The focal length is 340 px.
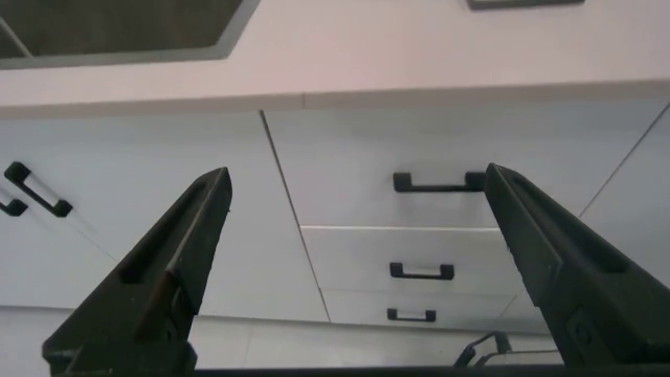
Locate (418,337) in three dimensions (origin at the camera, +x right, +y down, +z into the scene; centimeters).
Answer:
(20.8, 35.3, 81.9)

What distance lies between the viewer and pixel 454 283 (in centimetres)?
58.6

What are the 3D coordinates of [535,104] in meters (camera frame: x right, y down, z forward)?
(0.173, -0.076, 0.285)

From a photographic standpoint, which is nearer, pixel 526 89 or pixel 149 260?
pixel 149 260

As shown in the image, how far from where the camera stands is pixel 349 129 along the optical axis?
31.9 centimetres

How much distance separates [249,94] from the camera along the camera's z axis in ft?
0.889

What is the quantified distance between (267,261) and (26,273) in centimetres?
50.5

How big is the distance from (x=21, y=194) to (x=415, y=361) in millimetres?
806

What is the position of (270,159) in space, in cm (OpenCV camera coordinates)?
(-6.5, -3.5, 35.6)

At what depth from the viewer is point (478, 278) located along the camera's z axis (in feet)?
1.847

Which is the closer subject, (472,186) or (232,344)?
(472,186)

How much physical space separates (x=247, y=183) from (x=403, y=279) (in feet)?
1.093

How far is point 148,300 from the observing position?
0.072m

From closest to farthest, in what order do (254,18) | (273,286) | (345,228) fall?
(254,18), (345,228), (273,286)

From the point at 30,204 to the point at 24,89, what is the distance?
0.735 feet

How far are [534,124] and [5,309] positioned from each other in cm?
140.3

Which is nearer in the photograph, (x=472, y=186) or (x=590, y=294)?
(x=590, y=294)

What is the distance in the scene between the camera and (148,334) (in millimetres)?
69

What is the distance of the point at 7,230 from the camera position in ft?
1.682

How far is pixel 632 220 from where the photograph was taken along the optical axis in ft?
1.362

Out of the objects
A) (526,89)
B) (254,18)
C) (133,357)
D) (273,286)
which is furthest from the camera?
(273,286)

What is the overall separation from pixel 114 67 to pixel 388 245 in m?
0.391

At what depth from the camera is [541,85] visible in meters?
0.249
